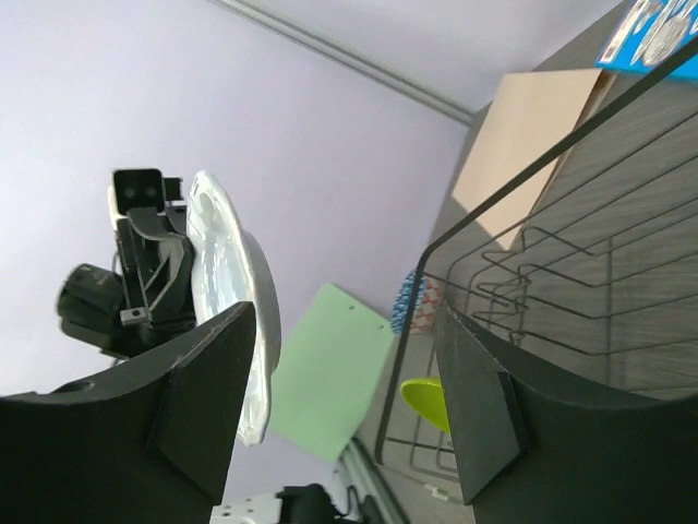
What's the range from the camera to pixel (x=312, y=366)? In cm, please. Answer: 84.7 cm.
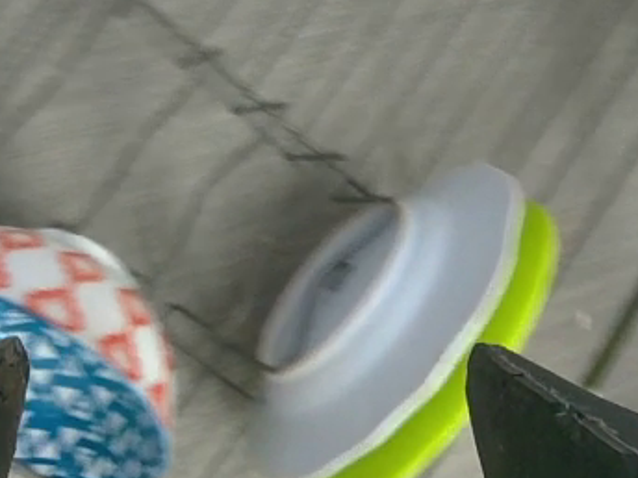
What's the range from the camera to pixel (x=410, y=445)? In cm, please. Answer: 22.2 cm.
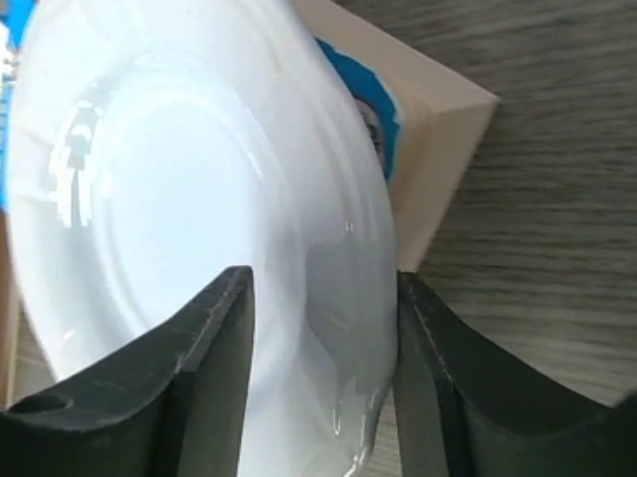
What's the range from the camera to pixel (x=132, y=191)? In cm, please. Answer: 18.6 cm.
